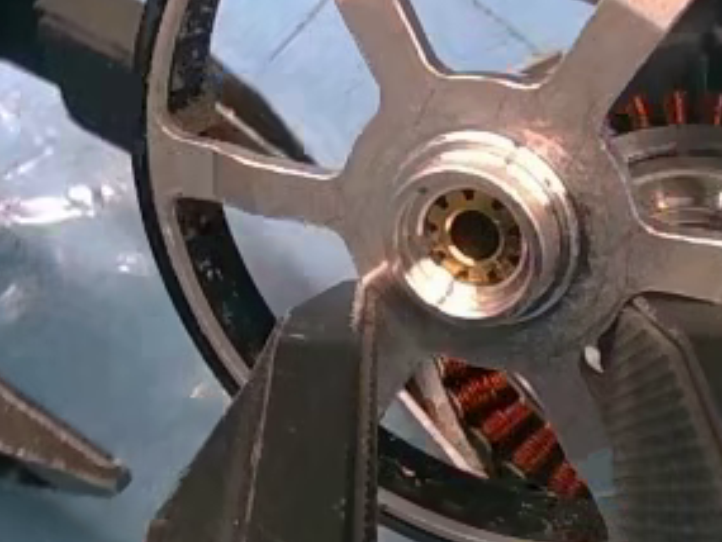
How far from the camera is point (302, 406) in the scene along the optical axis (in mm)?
75

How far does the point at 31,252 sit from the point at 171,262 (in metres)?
0.093

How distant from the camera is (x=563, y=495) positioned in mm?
119

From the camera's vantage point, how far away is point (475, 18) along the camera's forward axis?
0.224 meters

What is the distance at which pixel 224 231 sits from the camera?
0.131 metres

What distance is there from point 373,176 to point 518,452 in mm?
43

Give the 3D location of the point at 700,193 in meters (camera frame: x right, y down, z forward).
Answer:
(0.045, -0.010, 0.132)

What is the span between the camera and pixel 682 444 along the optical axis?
0.074 meters

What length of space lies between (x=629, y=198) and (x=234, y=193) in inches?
2.00

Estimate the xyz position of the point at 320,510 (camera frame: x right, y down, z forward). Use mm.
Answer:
(-3, 16, 67)

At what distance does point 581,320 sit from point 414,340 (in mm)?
16

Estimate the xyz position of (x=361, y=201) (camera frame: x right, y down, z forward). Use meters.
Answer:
(0.000, -0.007, 0.098)

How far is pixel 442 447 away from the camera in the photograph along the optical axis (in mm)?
128

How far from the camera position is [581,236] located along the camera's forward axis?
0.294 ft

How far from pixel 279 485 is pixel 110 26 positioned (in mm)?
99

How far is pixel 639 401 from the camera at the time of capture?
0.267 ft

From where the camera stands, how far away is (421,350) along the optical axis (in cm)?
9.7

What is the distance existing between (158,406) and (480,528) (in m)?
0.078
